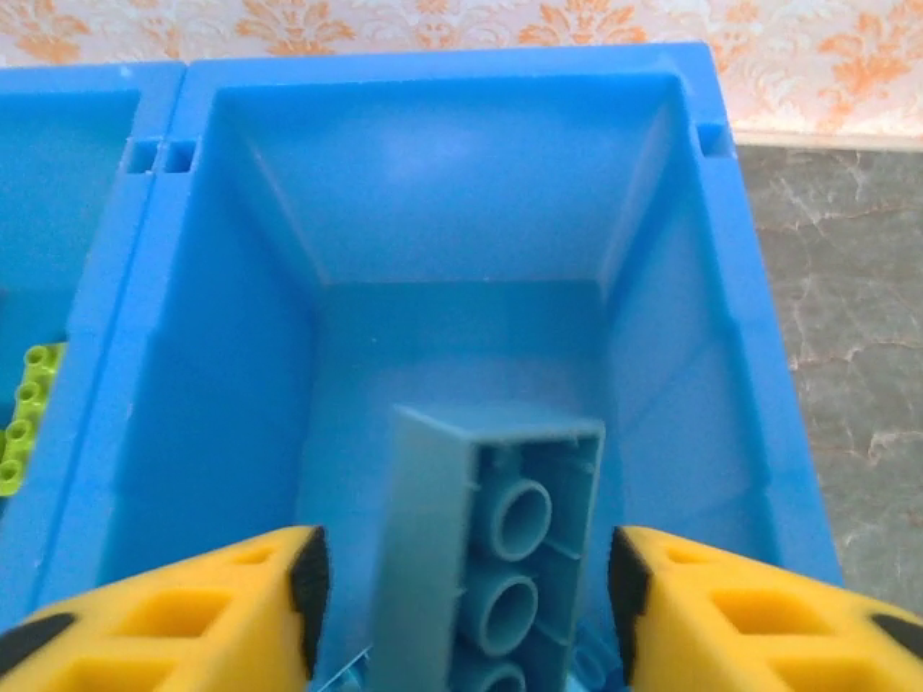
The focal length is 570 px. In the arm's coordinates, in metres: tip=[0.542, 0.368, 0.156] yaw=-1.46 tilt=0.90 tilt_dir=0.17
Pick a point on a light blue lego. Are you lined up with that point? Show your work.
Light blue lego: at (508, 626)
Where the gripper would land if lowered vertically: (469, 553)
Offset right in the image: about 0.007 m
Offset up in the image: about -0.011 m
Image right, in the arm's axes = (cos(yaw), sin(yaw)) = (cos(-1.46), sin(-1.46)) = (0.111, -0.994)
Image up, in the arm's axes = (-sin(yaw), cos(yaw)) = (0.994, 0.111)
Move = offset right * image right + offset up * image up = 0.007 * (0.111, -0.994) + (-0.011) * (0.994, 0.111) = (-0.010, -0.008) m
New position = tip + move = (0.542, 0.368) + (-0.010, -0.008) = (0.532, 0.360) m
Length of the move = sqrt((-0.010)^2 + (-0.008)^2) = 0.013 m
Lined up (within 0.02 m)? 0.013 < 0.02, so yes
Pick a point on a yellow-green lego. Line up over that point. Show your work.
Yellow-green lego: at (43, 359)
Where the gripper would land if lowered vertically: (469, 553)
Offset right in the image: about -0.185 m
Offset up in the image: about 0.086 m
Image right, in the arm's axes = (cos(yaw), sin(yaw)) = (cos(-1.46), sin(-1.46)) = (0.111, -0.994)
Image up, in the arm's axes = (-sin(yaw), cos(yaw)) = (0.994, 0.111)
Move = offset right * image right + offset up * image up = -0.185 * (0.111, -0.994) + 0.086 * (0.994, 0.111) = (0.065, 0.193) m
New position = tip + move = (0.542, 0.368) + (0.065, 0.193) = (0.607, 0.561) m
Length of the move = sqrt(0.065^2 + 0.193^2) = 0.204 m
Lined up before the move (within 0.02 m)? 0.204 >= 0.02, so no
